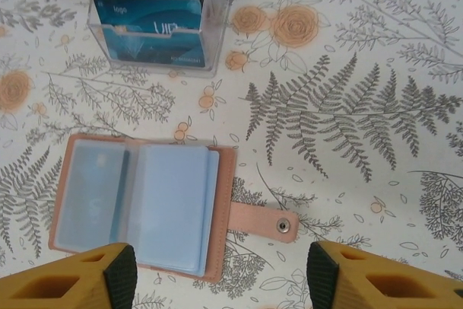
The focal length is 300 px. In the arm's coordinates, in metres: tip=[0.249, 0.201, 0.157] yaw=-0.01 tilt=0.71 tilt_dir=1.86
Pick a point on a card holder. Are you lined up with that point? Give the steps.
Card holder: at (156, 197)
Spot straight below the gripper: (267, 232)
Error right in the picture ≈ -0.088 m
Error up in the picture ≈ 0.027 m
Picture right, in the arm's axes = (cos(yaw), sin(yaw)) = (cos(-0.01), sin(-0.01)) = (1.000, -0.010)
Picture up, in the arm's axes = (-sin(yaw), cos(yaw)) = (0.010, 1.000)
Move = error right · picture right + error up · picture up = -0.088 · (1.000, -0.010) + 0.027 · (0.010, 1.000) = (-0.088, 0.028) m
Target = tip + move = (0.249, 0.201) + (-0.088, 0.028) = (0.161, 0.229) m
Length of the move = √((-0.088)² + 0.028²) = 0.092 m
Lined up (within 0.02 m)? 0.092 ≥ 0.02, so no
